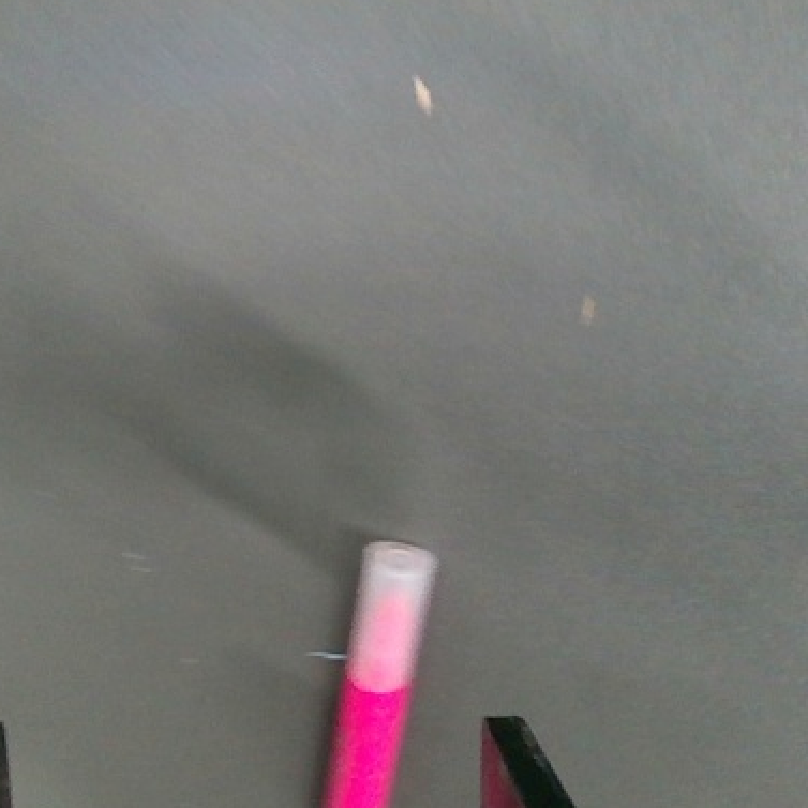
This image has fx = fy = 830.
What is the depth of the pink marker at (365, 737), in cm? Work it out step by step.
True size ~ 1.6 cm
Edges: (336, 732), (399, 744)
Size in pixels = sqrt((399 - 336)**2 + (744 - 732)**2) = 64 px
Depth = focal length * true size / size in pixels = 830 * 1.6 / 64 = 20.8 cm
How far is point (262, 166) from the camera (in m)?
0.167
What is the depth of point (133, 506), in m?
0.206
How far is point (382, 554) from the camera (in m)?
0.193
